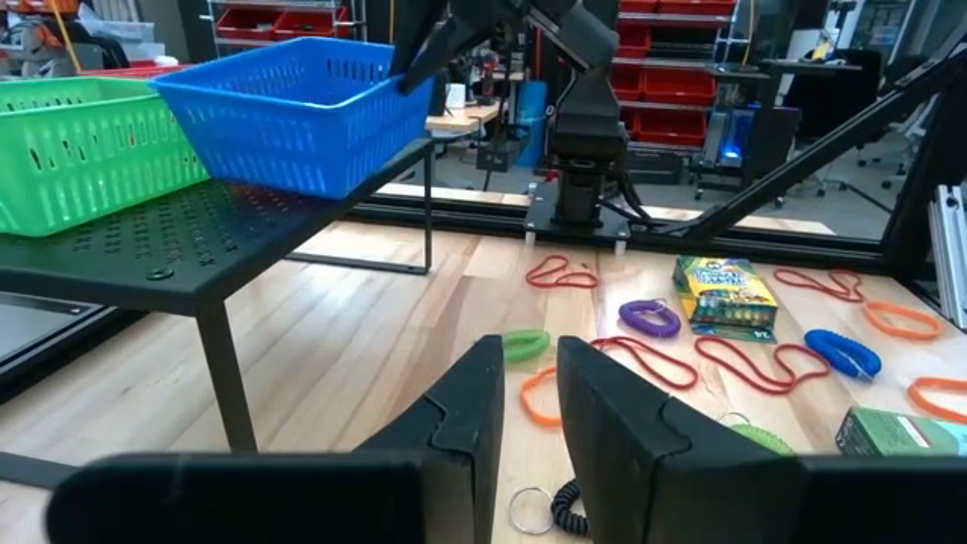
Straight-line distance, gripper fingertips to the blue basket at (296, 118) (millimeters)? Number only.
191
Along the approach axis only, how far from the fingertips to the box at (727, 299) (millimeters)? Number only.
304
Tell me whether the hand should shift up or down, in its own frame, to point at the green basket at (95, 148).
up
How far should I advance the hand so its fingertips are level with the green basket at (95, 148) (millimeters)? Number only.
151
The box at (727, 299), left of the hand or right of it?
right
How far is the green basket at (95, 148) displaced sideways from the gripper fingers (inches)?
left 8.1
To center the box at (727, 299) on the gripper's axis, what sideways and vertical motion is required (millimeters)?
right 202 and down 112
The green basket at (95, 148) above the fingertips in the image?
yes
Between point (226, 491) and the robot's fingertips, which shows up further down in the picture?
point (226, 491)
